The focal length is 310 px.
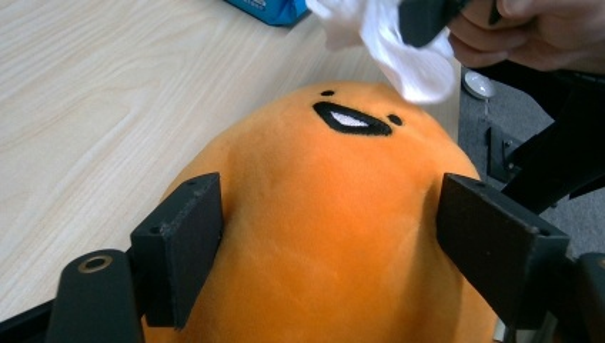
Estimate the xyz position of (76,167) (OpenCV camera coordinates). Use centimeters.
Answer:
(-12.4, -0.2, 16.8)

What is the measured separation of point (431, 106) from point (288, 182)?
0.215m

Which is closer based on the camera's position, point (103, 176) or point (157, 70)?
point (103, 176)

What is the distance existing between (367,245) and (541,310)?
0.046 meters

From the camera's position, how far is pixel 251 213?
0.094 m

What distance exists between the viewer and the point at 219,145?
0.412 feet

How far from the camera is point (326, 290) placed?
91 millimetres

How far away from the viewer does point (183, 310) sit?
0.232 feet

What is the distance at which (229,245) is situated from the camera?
0.092 meters

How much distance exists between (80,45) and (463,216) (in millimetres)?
260

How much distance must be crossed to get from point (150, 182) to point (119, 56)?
108 millimetres

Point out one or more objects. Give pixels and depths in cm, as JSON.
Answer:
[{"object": "wipe", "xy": [410, 53], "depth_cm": 13.2}, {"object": "plush toy", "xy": [336, 236], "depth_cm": 10.2}]

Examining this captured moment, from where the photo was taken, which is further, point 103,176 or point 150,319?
point 103,176

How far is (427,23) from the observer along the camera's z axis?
0.411 ft

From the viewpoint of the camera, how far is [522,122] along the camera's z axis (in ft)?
4.660

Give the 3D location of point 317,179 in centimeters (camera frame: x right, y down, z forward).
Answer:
(0.6, 0.3, 11.0)

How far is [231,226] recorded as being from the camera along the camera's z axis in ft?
0.313

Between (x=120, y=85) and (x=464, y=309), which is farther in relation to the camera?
(x=120, y=85)
